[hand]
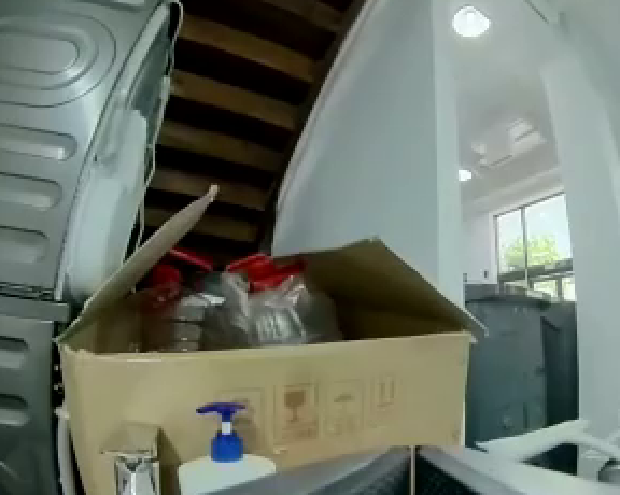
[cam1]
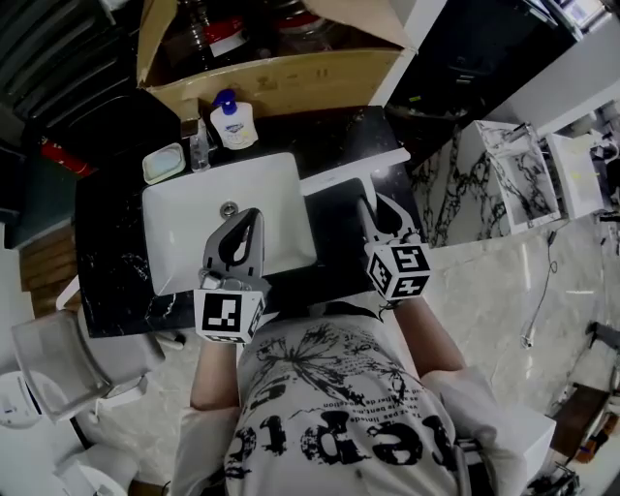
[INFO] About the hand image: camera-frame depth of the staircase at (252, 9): 1422 mm.
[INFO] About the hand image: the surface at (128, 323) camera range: 676 mm.
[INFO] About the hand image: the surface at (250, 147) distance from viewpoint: 1935 mm.
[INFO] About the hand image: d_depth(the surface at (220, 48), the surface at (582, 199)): 383 mm.
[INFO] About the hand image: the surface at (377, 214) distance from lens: 1130 mm.
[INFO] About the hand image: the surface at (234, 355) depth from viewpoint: 341 mm.
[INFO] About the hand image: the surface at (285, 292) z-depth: 640 mm.
